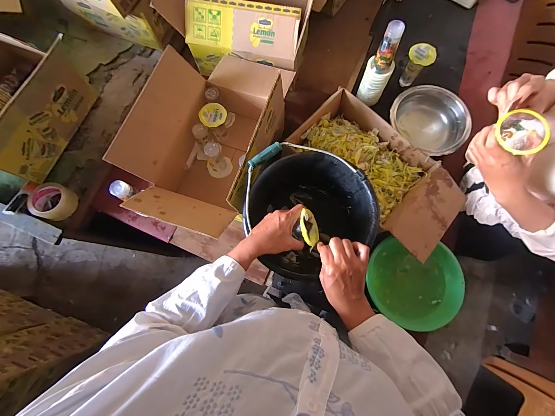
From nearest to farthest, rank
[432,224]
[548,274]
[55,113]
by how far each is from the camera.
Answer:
[432,224], [55,113], [548,274]

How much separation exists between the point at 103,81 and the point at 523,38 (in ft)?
5.487

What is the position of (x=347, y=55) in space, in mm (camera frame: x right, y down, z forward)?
(244, -530, 883)

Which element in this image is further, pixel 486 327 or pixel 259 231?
pixel 486 327

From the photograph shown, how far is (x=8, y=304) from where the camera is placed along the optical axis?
1081 millimetres

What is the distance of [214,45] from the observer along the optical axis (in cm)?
74.9

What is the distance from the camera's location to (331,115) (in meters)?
0.749

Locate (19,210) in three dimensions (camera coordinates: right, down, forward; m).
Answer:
(-0.699, 0.008, 0.688)

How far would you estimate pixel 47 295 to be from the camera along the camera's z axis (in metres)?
1.260

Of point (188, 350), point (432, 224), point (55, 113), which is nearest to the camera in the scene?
point (188, 350)

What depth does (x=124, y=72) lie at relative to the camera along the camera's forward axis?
849mm

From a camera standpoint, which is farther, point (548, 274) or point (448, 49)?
point (548, 274)

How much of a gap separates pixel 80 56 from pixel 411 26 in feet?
3.853

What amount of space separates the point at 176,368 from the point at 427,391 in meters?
0.353

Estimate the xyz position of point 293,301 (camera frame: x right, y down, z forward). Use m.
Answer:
(0.034, 0.197, 0.538)

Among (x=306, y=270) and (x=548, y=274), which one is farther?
(x=548, y=274)

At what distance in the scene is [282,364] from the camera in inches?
10.25

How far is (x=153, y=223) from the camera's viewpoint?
2.486ft

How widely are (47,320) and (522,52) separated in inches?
91.86

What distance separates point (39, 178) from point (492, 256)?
4.686 ft

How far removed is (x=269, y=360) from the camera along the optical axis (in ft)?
0.850

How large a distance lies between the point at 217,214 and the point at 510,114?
56.8cm

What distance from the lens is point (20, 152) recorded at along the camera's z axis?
64.8cm
